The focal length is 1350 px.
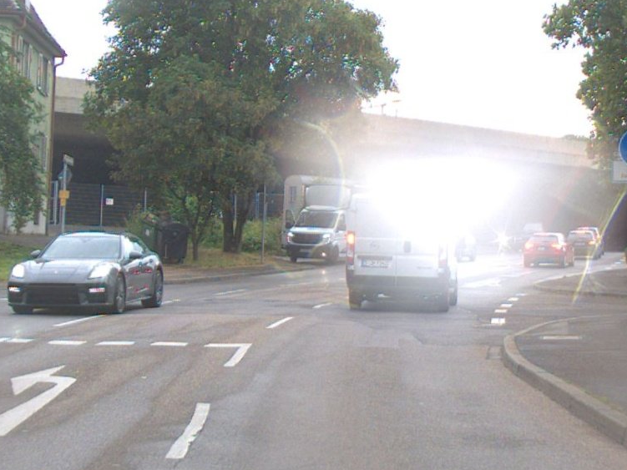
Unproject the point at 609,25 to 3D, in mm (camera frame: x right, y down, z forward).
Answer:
(9305, -6277, 42158)

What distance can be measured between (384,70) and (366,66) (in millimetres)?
848

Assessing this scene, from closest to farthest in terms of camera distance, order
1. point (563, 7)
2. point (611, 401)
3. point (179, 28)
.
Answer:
point (611, 401) < point (563, 7) < point (179, 28)

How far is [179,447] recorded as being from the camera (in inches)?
388

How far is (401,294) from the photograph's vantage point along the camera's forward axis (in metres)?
26.2

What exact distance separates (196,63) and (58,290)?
26498mm

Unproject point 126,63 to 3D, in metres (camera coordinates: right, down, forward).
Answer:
(-7.19, -6.30, 51.94)

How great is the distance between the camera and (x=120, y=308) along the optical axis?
24.4 meters

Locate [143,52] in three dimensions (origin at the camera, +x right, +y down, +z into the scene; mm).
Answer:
(-6878, -7043, 54636)

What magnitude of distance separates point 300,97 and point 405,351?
35.0 meters

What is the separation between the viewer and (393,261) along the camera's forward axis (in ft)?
85.7

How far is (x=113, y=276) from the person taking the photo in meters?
24.2

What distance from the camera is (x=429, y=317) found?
25.5 metres

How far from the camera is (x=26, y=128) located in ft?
142

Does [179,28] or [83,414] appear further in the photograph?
[179,28]

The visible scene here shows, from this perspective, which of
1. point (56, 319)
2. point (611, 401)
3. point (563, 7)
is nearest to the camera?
point (611, 401)

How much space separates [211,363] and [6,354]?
2676 mm

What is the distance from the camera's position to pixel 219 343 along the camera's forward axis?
18434 mm

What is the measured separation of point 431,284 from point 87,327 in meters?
7.59

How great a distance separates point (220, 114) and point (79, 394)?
35.2 m

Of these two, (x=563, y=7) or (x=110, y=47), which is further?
(x=110, y=47)

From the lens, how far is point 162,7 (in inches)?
2033

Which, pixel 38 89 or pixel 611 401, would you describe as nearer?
pixel 611 401
